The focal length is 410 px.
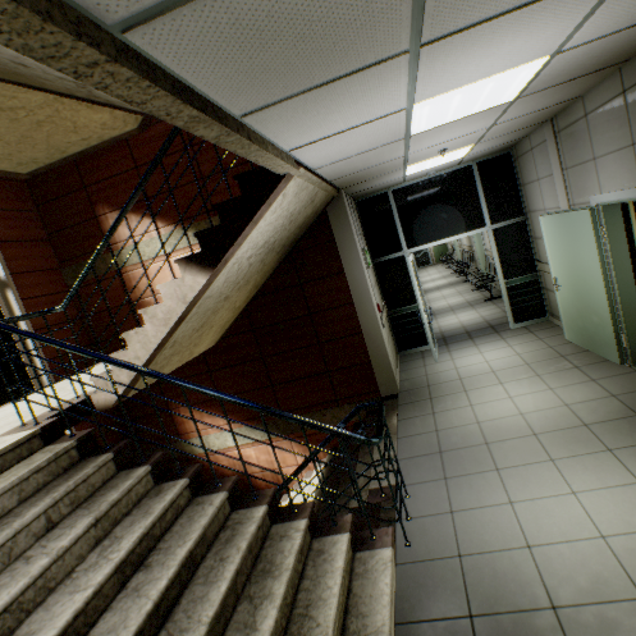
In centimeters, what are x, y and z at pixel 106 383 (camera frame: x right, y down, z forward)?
(-217, 67, 433)

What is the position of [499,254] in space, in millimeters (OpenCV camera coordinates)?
(3473, -1225, 7656)

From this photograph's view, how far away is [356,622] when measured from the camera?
8.59 ft

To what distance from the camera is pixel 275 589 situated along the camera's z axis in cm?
263

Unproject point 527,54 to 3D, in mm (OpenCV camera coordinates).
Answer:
(1348, -1691, 2553)

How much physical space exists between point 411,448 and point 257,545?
232 cm

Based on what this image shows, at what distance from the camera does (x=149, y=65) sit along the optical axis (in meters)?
1.48

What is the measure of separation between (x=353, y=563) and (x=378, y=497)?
104 centimetres

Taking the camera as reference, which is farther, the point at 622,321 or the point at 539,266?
the point at 539,266

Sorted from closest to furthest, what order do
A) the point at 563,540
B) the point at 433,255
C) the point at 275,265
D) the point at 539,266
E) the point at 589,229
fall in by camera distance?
the point at 563,540
the point at 589,229
the point at 275,265
the point at 539,266
the point at 433,255

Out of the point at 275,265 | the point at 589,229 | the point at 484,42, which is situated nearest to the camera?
the point at 484,42

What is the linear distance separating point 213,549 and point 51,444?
1.75 metres

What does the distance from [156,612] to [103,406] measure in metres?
2.52

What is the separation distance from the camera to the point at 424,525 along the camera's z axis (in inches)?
138

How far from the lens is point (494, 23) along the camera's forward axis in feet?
6.47

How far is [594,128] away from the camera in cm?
436

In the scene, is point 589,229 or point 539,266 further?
point 539,266

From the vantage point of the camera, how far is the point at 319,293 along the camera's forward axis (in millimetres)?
6469

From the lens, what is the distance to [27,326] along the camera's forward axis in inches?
251

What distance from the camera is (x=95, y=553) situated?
2711 mm

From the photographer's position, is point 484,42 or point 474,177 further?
point 474,177

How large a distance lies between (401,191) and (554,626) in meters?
6.88

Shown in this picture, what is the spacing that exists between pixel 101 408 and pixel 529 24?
15.7 feet
